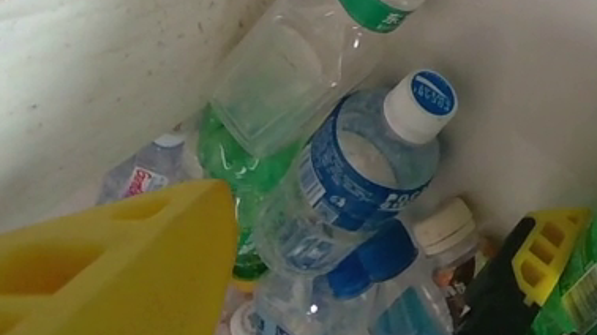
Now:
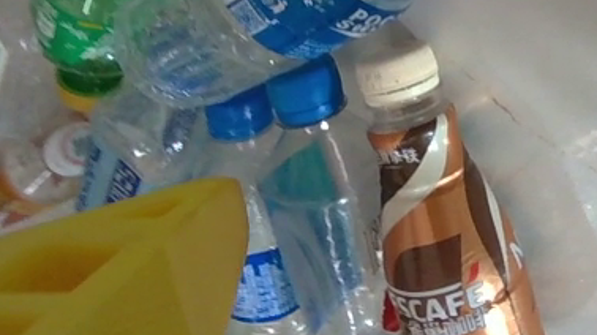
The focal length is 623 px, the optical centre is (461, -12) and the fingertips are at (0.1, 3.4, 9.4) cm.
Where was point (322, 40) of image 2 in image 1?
[377, 218]
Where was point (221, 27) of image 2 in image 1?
[313, 221]
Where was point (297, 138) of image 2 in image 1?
[389, 288]
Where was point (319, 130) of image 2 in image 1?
[401, 279]
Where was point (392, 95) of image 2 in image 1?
[439, 244]
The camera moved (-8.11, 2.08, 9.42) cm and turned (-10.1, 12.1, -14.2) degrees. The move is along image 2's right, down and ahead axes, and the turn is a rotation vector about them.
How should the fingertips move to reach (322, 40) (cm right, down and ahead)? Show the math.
In image 1: (377, 218)
Lens distortion: small
With the camera's turn undone = (377, 218) rotated by (10.1, -12.1, 14.2) degrees = (203, 66)
Disparity in x = 203 - 322 = -119 px
Pixels from centre = 203 - 461 = -258 px
Depth = (focal length * move right - pixels from centre * move ahead) / disparity = (623 * (-8.11) - (-258) * 9.42) / (-119) = (-5052.53 - (-2430.36)) / (-119) = -2622.17 / (-119) = 22.0 cm
Right of the camera = (x - centre x) * depth / focal length = (322 - 461) * 22.0 / 623 = -4.9 cm
Down from the camera = (y - centre y) * depth / focal length = (40 - (-12)) * 22.0 / 623 = 1.8 cm
Offset = (right, down, depth) - fingertips = (-4.9, 1.8, 22.0) - (0.1, 3.4, 9.4) = (-5.0, -1.6, 12.6) cm
Between the fingers? no
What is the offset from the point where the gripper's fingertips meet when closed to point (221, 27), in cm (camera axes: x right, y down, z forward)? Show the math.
In image 1: (313, 221)
Lens distortion: small
With the camera's turn undone = (313, 221) rotated by (10.1, -12.1, 14.2) degrees = (133, 56)
Disparity in x = 133 - 221 = -88 px
Pixels from centre = 133 - 461 = -328 px
Depth = (focal length * move right - pixels from centre * move ahead) / disparity = (623 * (-8.11) - (-328) * 9.42) / (-88) = (-5052.53 - (-3089.76)) / (-88) = -1962.77 / (-88) = 22.3 cm
Right of the camera = (x - centre x) * depth / focal length = (221 - 461) * 22.3 / 623 = -8.6 cm
Down from the camera = (y - centre y) * depth / focal length = (27 - (-12)) * 22.3 / 623 = 1.4 cm
Offset = (right, down, depth) - fingertips = (-8.6, 1.4, 22.3) - (0.1, 3.4, 9.4) = (-8.7, -2.0, 12.9) cm
Between the fingers? no
